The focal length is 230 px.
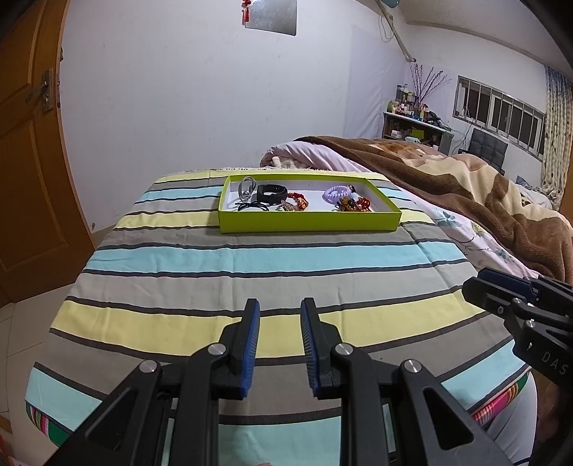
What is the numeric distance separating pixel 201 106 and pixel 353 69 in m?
1.38

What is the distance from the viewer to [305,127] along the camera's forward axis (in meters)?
1.62

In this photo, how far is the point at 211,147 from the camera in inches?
50.34

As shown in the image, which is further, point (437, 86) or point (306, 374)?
point (437, 86)

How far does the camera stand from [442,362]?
155 mm

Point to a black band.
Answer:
[271,192]

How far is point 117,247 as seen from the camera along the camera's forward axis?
0.866 feet

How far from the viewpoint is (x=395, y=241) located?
12.63 inches

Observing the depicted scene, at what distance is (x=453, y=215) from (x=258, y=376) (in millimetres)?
633

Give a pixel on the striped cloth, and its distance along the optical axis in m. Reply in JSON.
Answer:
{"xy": [245, 257], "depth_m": 0.271}

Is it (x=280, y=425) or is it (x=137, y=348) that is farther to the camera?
(x=137, y=348)

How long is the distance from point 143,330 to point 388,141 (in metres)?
1.30

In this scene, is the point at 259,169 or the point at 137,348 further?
the point at 259,169

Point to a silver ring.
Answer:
(246,186)

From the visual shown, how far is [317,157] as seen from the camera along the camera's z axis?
2.406 ft

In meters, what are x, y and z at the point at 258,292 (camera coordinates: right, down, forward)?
(-0.028, 0.061, 0.228)

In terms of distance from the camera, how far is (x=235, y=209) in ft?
1.21

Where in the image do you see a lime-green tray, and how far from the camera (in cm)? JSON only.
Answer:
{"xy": [308, 221], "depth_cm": 31.5}

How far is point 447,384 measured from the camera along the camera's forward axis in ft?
0.44

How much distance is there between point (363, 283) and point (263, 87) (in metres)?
1.44

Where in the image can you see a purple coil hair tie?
(337,192)

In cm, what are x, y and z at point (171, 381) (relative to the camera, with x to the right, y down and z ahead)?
(-3.9, 5.0, 5.9)
